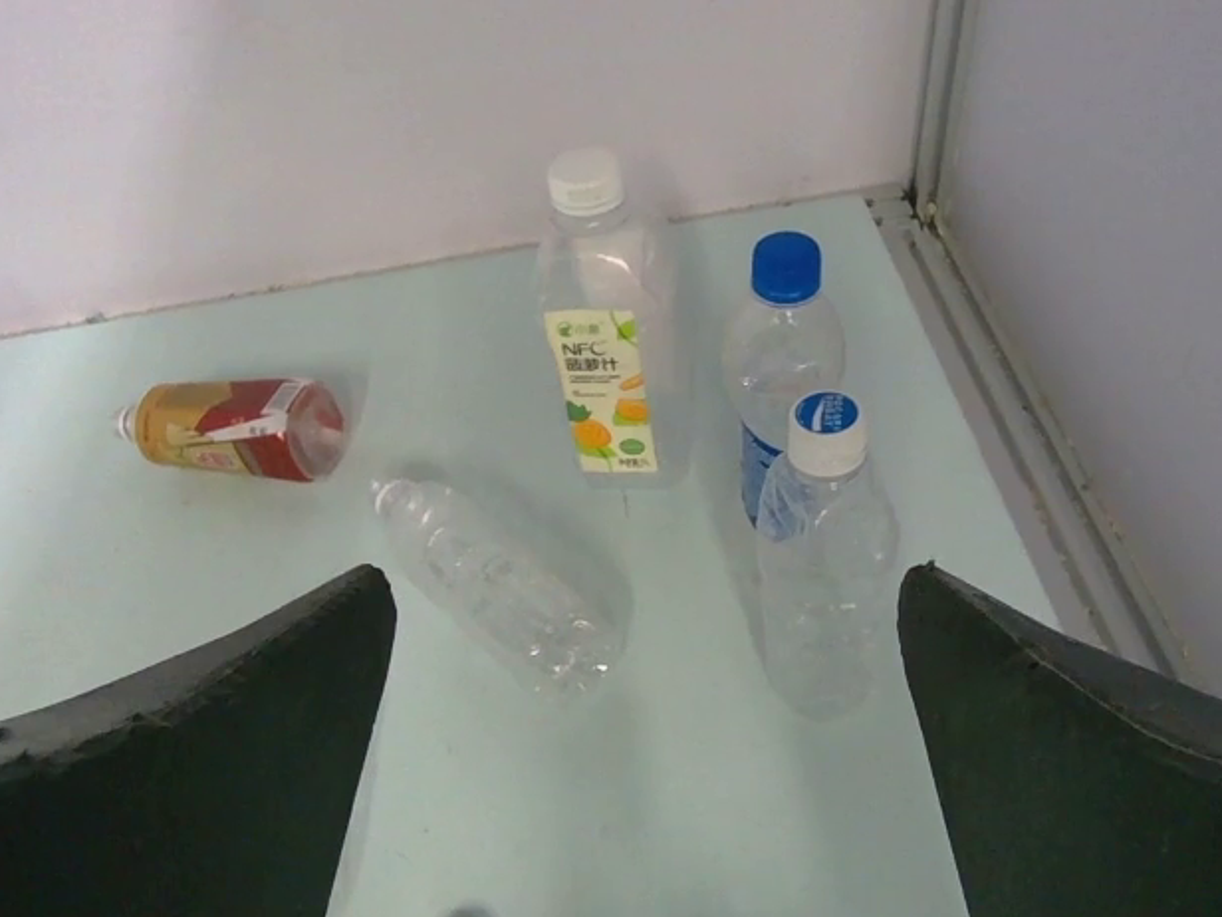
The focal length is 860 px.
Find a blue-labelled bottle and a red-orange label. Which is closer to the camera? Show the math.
Blue-labelled bottle: pixel (780, 358), depth ≈ 38.4 cm
Red-orange label: pixel (239, 427), depth ≈ 59.2 cm
Compare the depths: 38.4 < 59.2
Closer: blue-labelled bottle
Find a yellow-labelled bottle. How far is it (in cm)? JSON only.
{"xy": [602, 328], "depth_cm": 47.4}
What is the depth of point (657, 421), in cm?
53.8
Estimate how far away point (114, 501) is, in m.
0.652
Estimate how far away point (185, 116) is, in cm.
69.3
